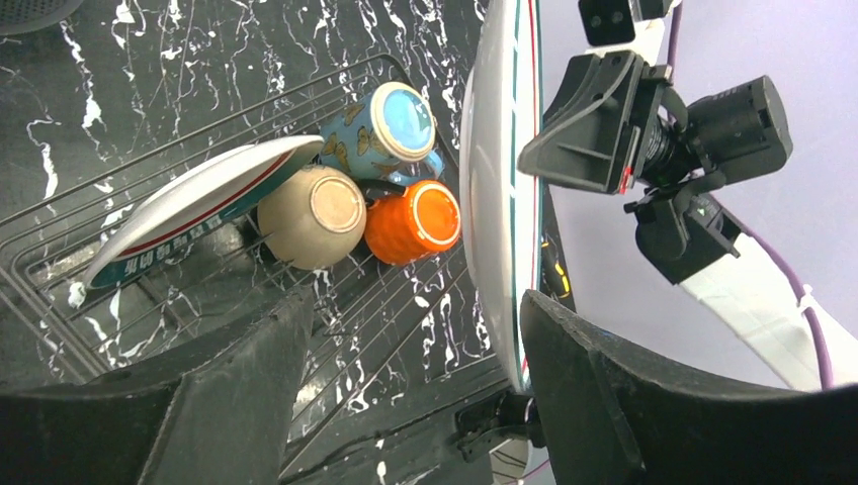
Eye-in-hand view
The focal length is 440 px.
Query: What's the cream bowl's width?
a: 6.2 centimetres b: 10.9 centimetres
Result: b: 10.9 centimetres
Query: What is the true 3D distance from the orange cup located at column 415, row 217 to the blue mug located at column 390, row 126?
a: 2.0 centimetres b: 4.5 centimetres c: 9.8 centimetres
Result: c: 9.8 centimetres
